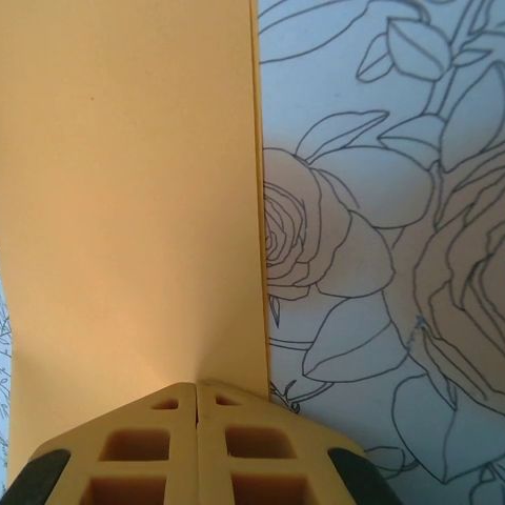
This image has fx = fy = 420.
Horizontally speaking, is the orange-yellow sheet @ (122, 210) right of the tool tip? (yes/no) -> No
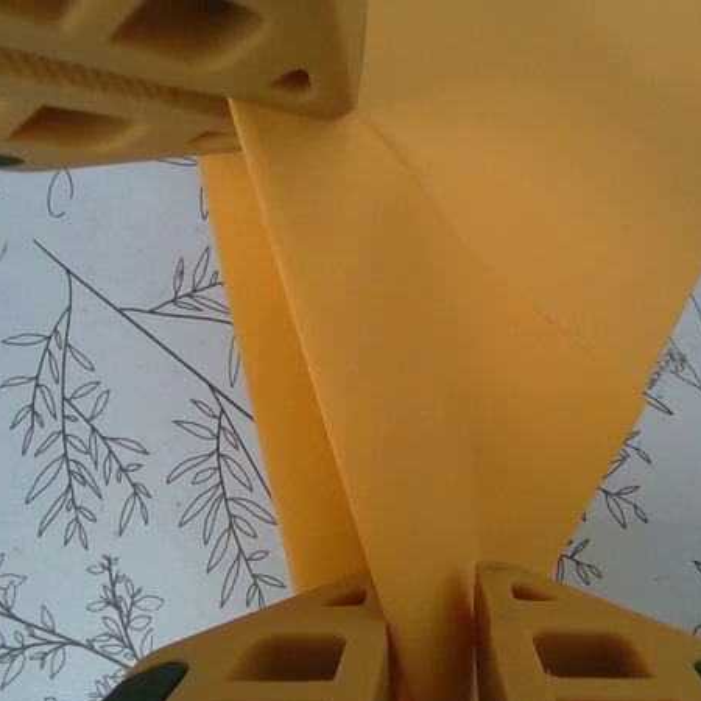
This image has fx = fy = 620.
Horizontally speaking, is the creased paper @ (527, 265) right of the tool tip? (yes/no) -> Yes
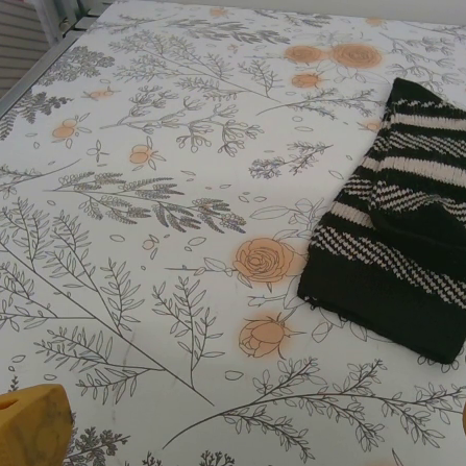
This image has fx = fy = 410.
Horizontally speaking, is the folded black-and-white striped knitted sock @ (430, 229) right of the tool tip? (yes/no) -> Yes
